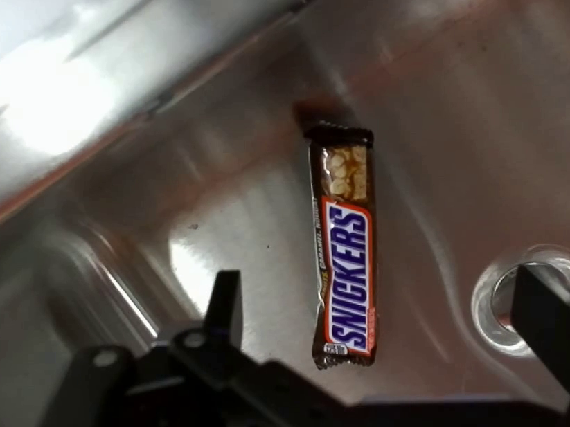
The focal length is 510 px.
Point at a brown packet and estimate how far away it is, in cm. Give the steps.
Position in the image: (341, 146)
Edge pixels: (338, 126), (346, 361)
Apparent size = sqrt((346 - 338)^2 + (361 - 126)^2) = 235 px
Actual size: about 12.2 cm
Depth = focal length * actual size / apparent size = 510 * 12.2 / 235 = 26.5 cm
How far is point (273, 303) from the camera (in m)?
0.285
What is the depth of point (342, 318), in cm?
26.0
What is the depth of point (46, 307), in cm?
23.8
